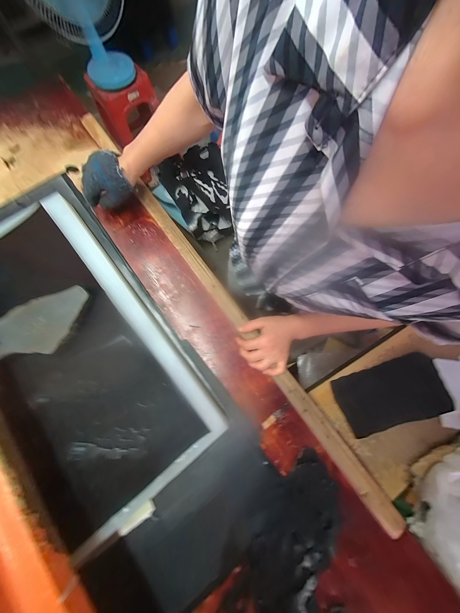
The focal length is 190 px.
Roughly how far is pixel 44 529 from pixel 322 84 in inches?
20.34

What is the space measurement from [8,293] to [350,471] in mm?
738

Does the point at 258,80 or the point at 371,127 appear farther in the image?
the point at 258,80

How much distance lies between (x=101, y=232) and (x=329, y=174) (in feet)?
1.615

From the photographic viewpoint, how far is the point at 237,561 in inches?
13.06

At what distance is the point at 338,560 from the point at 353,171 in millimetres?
584

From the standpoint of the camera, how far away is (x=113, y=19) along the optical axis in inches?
37.23

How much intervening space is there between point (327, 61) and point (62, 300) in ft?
1.464

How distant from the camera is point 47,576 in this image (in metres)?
0.222

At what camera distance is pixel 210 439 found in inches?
12.77

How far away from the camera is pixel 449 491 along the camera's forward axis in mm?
463

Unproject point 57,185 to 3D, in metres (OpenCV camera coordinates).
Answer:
(-0.439, -0.309, 0.496)

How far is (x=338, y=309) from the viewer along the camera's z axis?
240 mm

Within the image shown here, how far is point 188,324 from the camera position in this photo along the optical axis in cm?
42.4

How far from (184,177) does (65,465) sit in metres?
1.369

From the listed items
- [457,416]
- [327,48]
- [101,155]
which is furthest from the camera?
[457,416]

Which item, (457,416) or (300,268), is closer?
(300,268)

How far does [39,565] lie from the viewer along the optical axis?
0.732 ft

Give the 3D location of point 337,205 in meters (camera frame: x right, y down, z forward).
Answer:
(0.084, -0.079, 0.152)

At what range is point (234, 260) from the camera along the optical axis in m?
0.534

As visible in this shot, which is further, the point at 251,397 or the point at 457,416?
the point at 457,416

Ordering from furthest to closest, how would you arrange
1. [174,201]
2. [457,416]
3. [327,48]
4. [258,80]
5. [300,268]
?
[174,201], [457,416], [300,268], [258,80], [327,48]

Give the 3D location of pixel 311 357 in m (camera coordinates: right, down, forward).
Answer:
(0.411, 0.259, 0.983)
